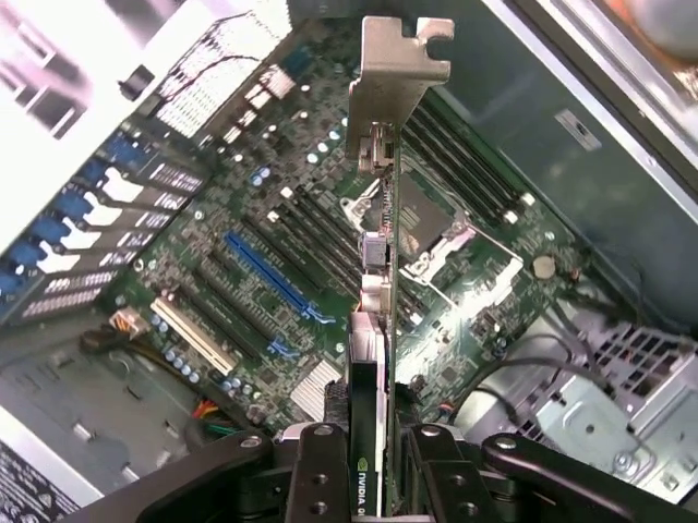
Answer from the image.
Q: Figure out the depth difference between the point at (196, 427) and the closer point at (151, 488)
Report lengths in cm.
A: 23.4 cm
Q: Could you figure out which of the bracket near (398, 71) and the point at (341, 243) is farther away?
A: the point at (341, 243)
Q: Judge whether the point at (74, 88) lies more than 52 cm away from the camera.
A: nope
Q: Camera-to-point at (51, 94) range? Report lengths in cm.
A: 34.8 cm
